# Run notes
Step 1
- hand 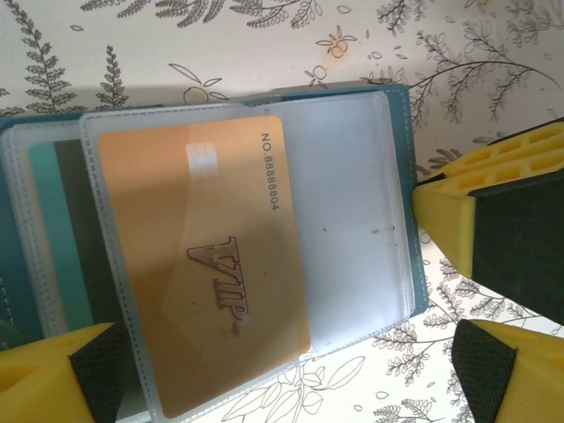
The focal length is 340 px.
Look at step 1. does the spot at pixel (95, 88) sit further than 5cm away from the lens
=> yes
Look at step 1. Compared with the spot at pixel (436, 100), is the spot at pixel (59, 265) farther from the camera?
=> no
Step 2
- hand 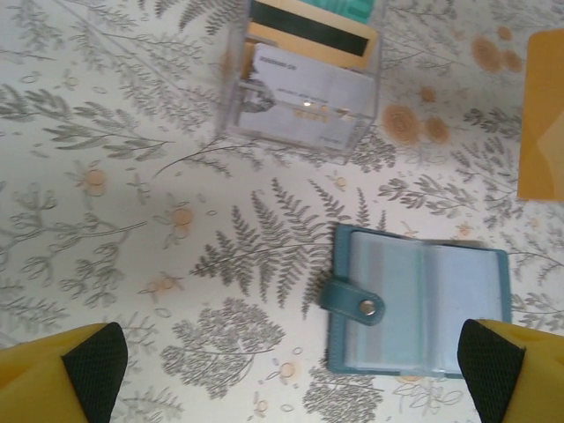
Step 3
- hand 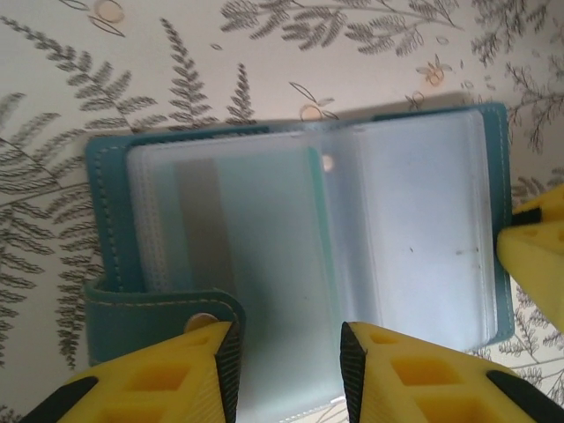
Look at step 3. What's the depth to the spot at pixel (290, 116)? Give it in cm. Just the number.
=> 12.6
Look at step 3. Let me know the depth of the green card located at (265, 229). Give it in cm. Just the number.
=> 11.0
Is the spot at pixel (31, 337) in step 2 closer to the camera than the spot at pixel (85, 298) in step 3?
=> no
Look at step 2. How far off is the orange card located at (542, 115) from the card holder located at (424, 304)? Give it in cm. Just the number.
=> 15.0
